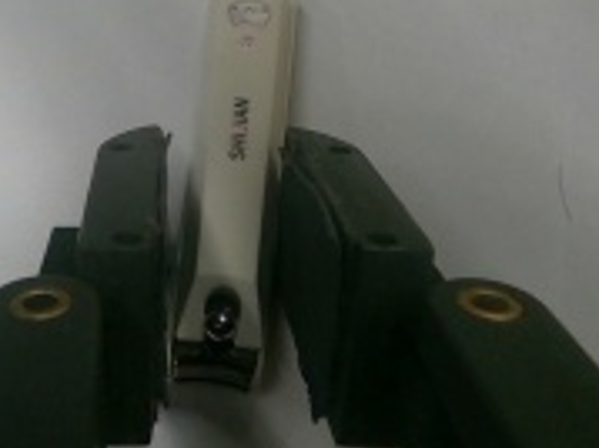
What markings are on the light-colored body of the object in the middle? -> It has dark lettering running along its length and a small cartoon-like picture near the top of the photo.
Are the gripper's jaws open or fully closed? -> The jaws are open, with one on each side of the object between them.
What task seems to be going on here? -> The gripper seems to be picking up or placing a nail clipper on a pale surface.
Distance of the white nail clipper located at (235, 212) from the lens (cm)? -> Looks like 9.3 cm.
Using depth, how far is the white nail clipper located at (235, 212) from the spot at pixel (252, 292) (cm)? -> 1.1 cm
Estimate depth: the spot at pixel (1, 125). (Unit: cm) -> That's 11.3 cm.
What is the distance between the camera and the spot at pixel (520, 242) (cm)? -> Maybe 11.9 cm.
